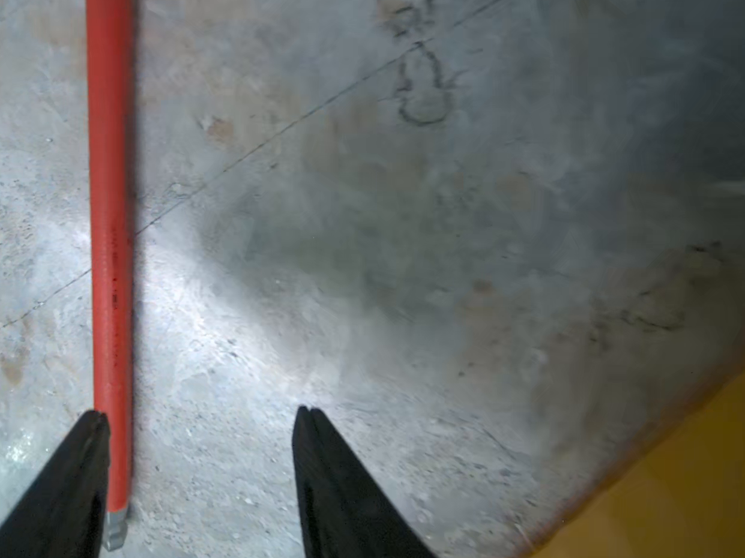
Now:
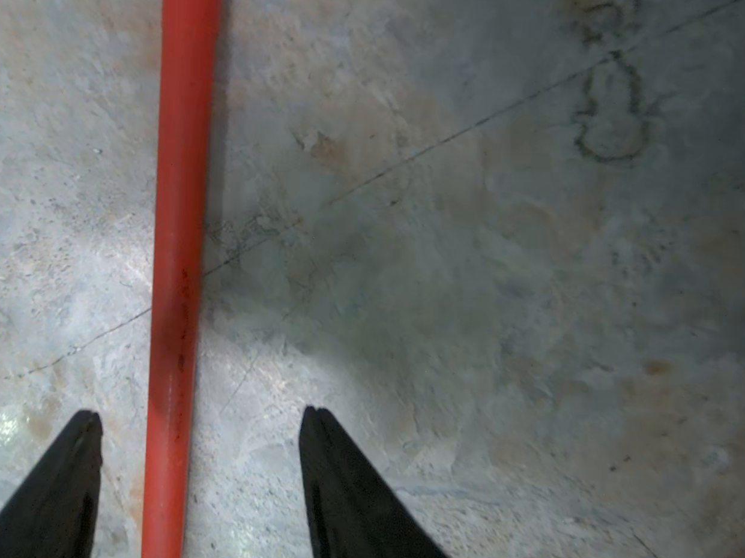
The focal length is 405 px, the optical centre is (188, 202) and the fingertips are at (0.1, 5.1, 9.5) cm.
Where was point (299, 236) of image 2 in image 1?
[205, 198]
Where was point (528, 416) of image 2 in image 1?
[391, 334]
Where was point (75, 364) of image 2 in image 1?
[39, 316]
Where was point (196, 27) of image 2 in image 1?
[110, 40]
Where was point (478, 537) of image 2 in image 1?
[365, 442]
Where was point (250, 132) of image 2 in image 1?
[162, 119]
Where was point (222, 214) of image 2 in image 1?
[146, 184]
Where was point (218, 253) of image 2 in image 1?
[145, 216]
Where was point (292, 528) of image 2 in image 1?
[219, 447]
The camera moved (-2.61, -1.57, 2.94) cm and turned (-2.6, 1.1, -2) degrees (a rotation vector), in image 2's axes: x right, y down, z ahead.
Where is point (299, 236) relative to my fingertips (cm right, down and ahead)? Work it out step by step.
Same point in image 1: (205, 198)
Lens distortion: small
With the camera's turn undone = (205, 198) rotated by (2.6, -1.1, 2) degrees = (198, 180)
Shift in x = 198 - 299 = -101 px
Pixels from centre = 198 - 188 = 10 px
Depth = (focal length * move right - pixels from centre * move ahead) / shift = (405 * (-2.61) - 10 * 2.94) / (-101) = (-1057.05 - 29.4) / (-101) = -1086.45 / (-101) = 10.8 cm
Right of the camera = (x - centre x) * depth / focal length = (299 - 188) * 10.8 / 405 = 3.0 cm
Down from the camera = (y - centre y) * depth / focal length = (236 - 202) * 10.8 / 405 = 0.9 cm
Offset = (right, down, depth) - fingertips = (3.0, 0.9, 10.8) - (0.1, 5.1, 9.5) = (2.9, -4.2, 1.3) cm
Would the fingertips close on that exact spot? no
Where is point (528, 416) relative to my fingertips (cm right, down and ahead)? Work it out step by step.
Same point in image 1: (391, 334)
Lens distortion: small
With the camera's turn undone = (391, 334) rotated by (2.6, -1.1, 2) degrees = (374, 320)
Shift in x = 374 - 528 = -154 px
Pixels from centre = 374 - 188 = 186 px
Depth = (focal length * move right - pixels from centre * move ahead) / shift = (405 * (-2.61) - 186 * 2.94) / (-154) = (-1057.05 - 546.84) / (-154) = -1603.89 / (-154) = 10.4 cm
Right of the camera ≈ 8.8 cm
Down from the camera ≈ 5.2 cm
Offset = (right, down, depth) - fingertips = (8.8, 5.2, 10.4) - (0.1, 5.1, 9.5) = (8.7, 0.1, 0.9) cm
Would the fingertips close on that exact spot? no
